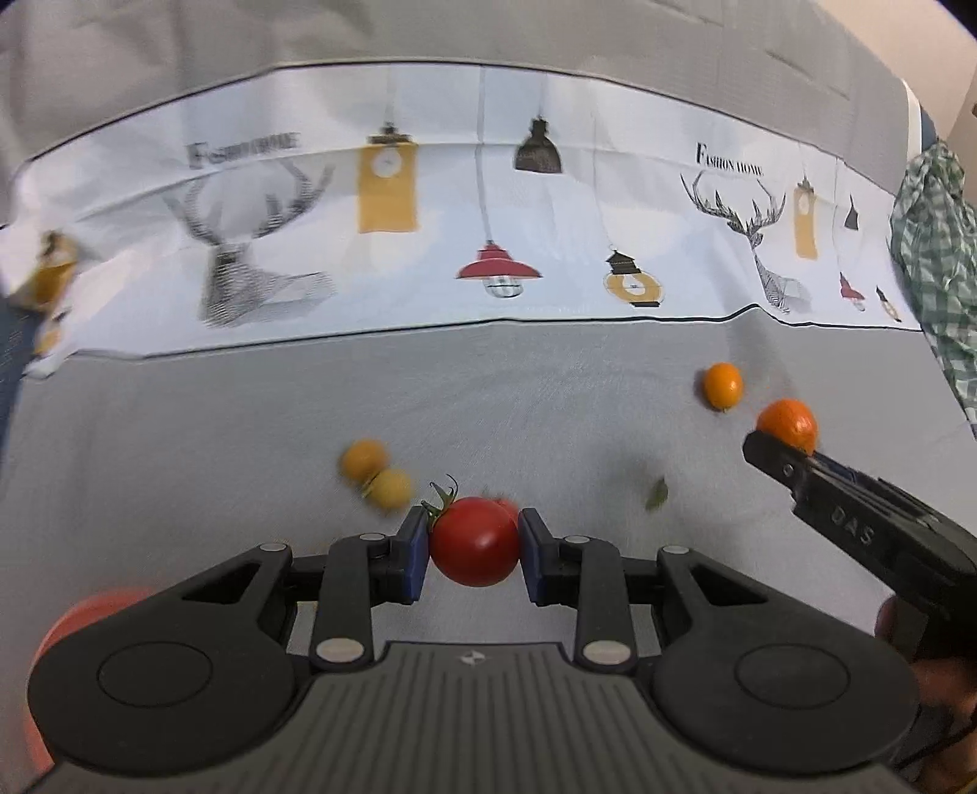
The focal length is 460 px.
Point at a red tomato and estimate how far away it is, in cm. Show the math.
Pixel: (473, 539)
Opposite edges: (474, 496), (474, 586)
Size in pixels = 586 - 496 = 90 px
Real size ≈ 2.8 cm
Depth = focal length · real size / size in pixels = 460 · 2.8 / 90 = 14.3 cm
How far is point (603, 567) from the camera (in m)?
0.089
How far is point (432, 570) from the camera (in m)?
0.259
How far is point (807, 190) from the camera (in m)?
0.510
